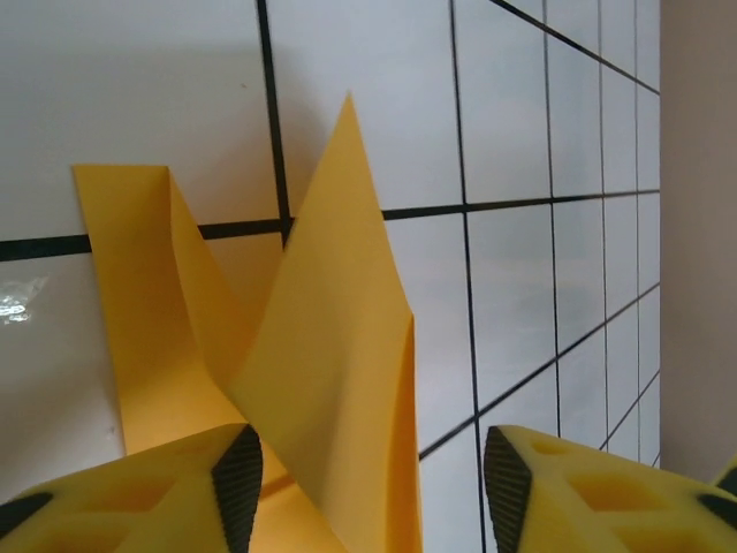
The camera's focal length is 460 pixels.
- I'd like the distance from the camera to the white black-lined tile floor at [518, 138].
- roughly 244 mm
- I'd like the distance from the camera to the spot at [112, 218].
- roughly 102 mm
- I'd like the distance from the camera to the spot at [264, 233].
- roughly 131 mm
- I'd like the distance from the camera to the spot at [283, 189].
- roughly 136 mm
- I'd like the distance from the camera to the spot at [567, 449].
- roughly 77 mm
- I'd like the distance from the camera to the spot at [501, 400].
- roughly 239 mm
